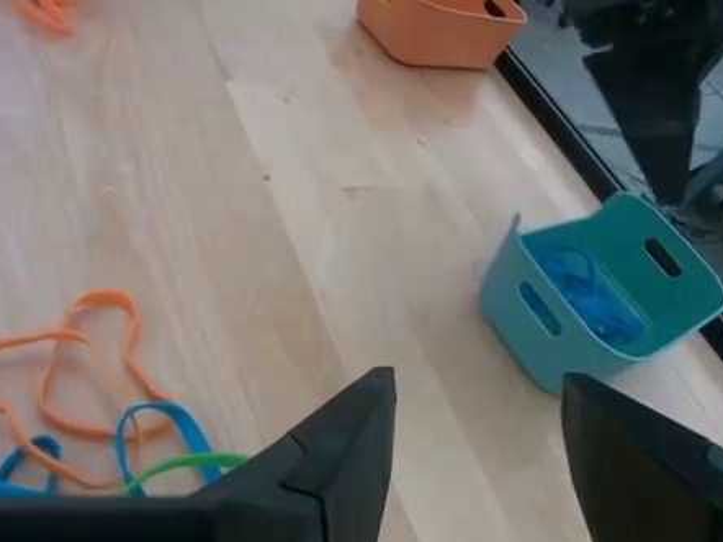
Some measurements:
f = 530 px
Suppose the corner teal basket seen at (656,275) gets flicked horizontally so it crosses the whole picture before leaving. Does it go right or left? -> left
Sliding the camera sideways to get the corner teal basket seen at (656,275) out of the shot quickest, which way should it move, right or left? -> left
